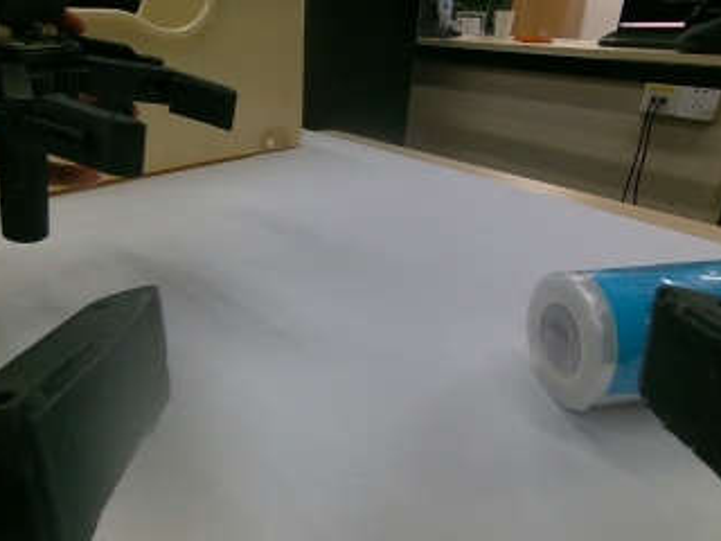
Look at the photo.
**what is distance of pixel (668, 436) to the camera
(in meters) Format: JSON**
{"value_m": 0.205}

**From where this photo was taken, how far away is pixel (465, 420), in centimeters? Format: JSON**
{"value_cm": 21.4}

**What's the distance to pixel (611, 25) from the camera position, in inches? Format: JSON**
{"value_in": 68.3}

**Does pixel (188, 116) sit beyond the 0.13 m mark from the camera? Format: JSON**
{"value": true}

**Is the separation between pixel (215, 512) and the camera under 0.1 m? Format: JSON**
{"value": false}

